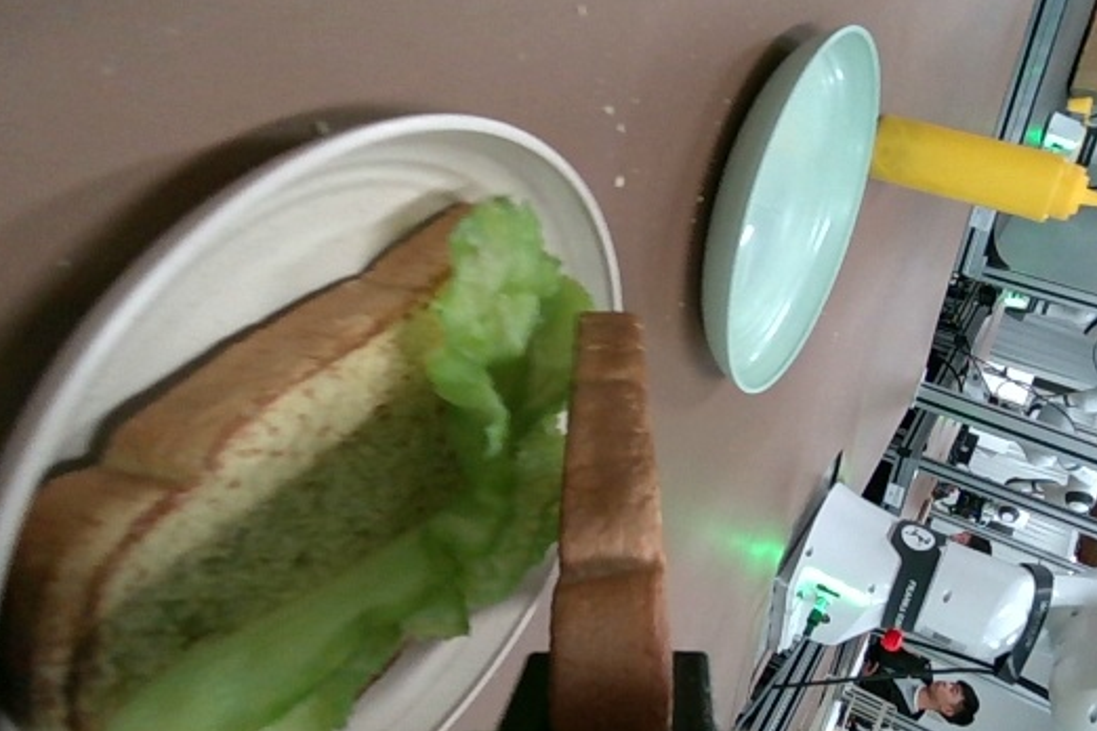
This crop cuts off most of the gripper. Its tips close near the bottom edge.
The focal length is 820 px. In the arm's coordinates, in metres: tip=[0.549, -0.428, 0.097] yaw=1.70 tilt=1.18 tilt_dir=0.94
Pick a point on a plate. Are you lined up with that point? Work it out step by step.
Plate: at (307, 152)
Spot straight below the gripper: (339, 548)
Error right in the image ~ 0.036 m (measured parallel to the ground, though from here the point appears left of the landing spot)
Error up in the image ~ 0.082 m
Image right, in the arm's axes = (cos(yaw), sin(yaw)) = (cos(1.70), sin(1.70)) = (-0.129, 0.992)
Image up, in the arm's axes = (-sin(yaw), cos(yaw)) = (-0.992, -0.129)
Move = error right * image right + error up * image up = 0.036 * (-0.129, 0.992) + 0.082 * (-0.992, -0.129) = (-0.086, 0.025) m
New position = tip + move = (0.549, -0.428) + (-0.086, 0.025) = (0.463, -0.403) m
Distance to move = sqrt((-0.086)**2 + 0.025**2) = 0.090 m
Lined up (within 0.02 m)? 0.090 >= 0.02, so no
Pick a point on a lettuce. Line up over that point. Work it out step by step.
Lettuce: at (482, 423)
Spot straight below the gripper: (339, 548)
Error right in the image ~ 0.044 m
Error up in the image ~ 0.006 m
Image right, in the arm's axes = (cos(yaw), sin(yaw)) = (cos(1.70), sin(1.70)) = (-0.129, 0.992)
Image up, in the arm's axes = (-sin(yaw), cos(yaw)) = (-0.992, -0.129)
Move = error right * image right + error up * image up = 0.044 * (-0.129, 0.992) + 0.006 * (-0.992, -0.129) = (-0.012, 0.043) m
New position = tip + move = (0.549, -0.428) + (-0.012, 0.043) = (0.537, -0.385) m
Distance to move = sqrt((-0.012)**2 + 0.043**2) = 0.045 m
Lined up before moving (within 0.02 m)? 0.045 >= 0.02, so no
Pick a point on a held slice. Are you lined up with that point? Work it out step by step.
Held slice: at (614, 507)
Spot straight below the gripper: (339, 548)
Error right in the image ~ 0.016 m
Error up in the image ~ 0.041 m
Image right, in the arm's axes = (cos(yaw), sin(yaw)) = (cos(1.70), sin(1.70)) = (-0.129, 0.992)
Image up, in the arm's axes = (-sin(yaw), cos(yaw)) = (-0.992, -0.129)
Move = error right * image right + error up * image up = 0.016 * (-0.129, 0.992) + 0.041 * (-0.992, -0.129) = (-0.043, 0.011) m
New position = tip + move = (0.549, -0.428) + (-0.043, 0.011) = (0.506, -0.417) m
Distance to move = sqrt((-0.043)**2 + 0.011**2) = 0.044 m
Lined up (within 0.02 m)? 0.044 >= 0.02, so no
